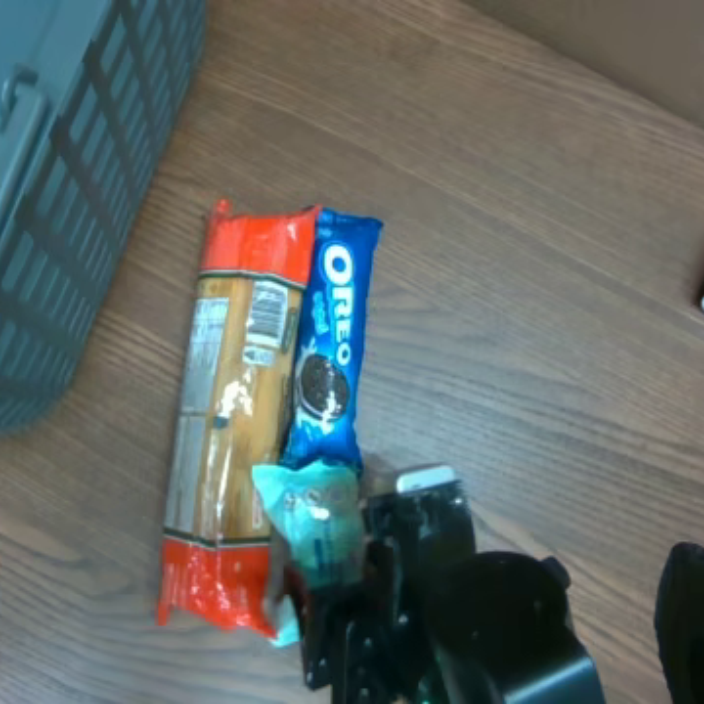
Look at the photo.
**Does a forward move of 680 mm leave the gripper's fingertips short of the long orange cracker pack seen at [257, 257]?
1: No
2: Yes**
1: No

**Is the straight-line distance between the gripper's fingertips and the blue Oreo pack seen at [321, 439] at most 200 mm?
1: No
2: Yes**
1: No

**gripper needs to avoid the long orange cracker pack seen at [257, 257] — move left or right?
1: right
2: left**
1: right

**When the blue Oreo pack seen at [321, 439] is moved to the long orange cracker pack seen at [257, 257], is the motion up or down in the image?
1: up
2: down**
1: up

